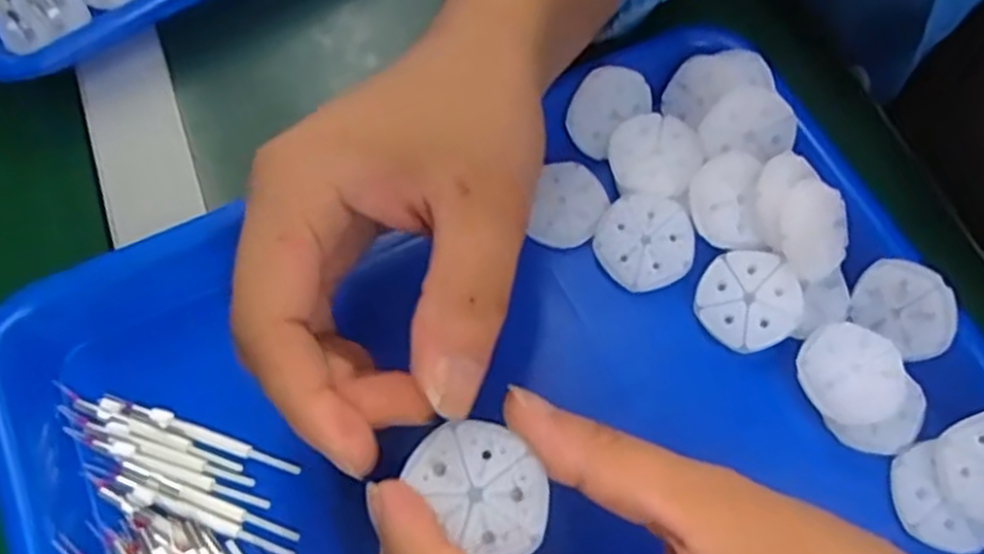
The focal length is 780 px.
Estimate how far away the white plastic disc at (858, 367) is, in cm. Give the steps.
Endpoints: (797, 374), (906, 375)
Real span ≈ 4.0 cm
Apparent span = √((906 − 797)² + (375 − 374)²) = 109 px
Depth = focal length × real span / apparent span = 780 × 4.0 / 109 = 28.6 cm
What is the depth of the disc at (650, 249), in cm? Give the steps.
Endpoints: (592, 242), (695, 242)
Real span ≈ 4.1 cm
Apparent span = 695 − 592 = 103 px
Depth = focal length × real span / apparent span = 780 × 4.1 / 103 = 31.0 cm
